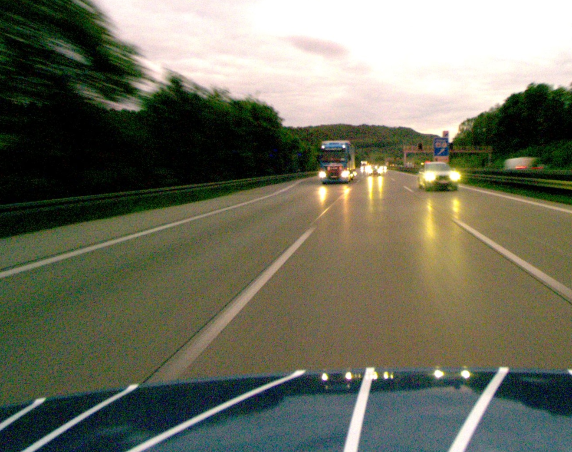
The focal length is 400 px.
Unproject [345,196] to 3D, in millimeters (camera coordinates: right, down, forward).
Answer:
(3241, -1550, 20997)

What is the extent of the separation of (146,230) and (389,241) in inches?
276

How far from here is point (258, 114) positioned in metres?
48.0

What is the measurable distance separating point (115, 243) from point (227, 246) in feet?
9.44

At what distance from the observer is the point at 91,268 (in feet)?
25.7

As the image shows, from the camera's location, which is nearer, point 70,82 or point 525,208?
point 525,208

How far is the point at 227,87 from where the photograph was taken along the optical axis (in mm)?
39607

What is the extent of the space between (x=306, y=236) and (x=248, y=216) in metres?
4.96

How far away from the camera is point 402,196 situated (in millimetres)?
19066

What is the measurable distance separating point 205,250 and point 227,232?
2354mm

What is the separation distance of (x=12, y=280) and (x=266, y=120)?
44.6 meters

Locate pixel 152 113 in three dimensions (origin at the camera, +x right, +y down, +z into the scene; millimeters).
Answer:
(-9088, -8020, 29717)

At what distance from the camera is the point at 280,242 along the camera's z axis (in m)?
9.12

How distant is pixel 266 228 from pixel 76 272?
4.82 meters

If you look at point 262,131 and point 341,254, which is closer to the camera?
point 341,254

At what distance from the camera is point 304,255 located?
775 centimetres

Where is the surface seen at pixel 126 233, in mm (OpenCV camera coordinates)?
(-4068, 125, 11751)

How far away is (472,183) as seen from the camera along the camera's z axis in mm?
25678

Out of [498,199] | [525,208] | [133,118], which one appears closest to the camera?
[525,208]

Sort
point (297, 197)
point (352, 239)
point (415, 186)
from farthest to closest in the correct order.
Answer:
point (415, 186) > point (297, 197) > point (352, 239)

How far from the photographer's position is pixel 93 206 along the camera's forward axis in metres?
14.5

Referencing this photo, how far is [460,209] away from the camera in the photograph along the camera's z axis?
13.0 m
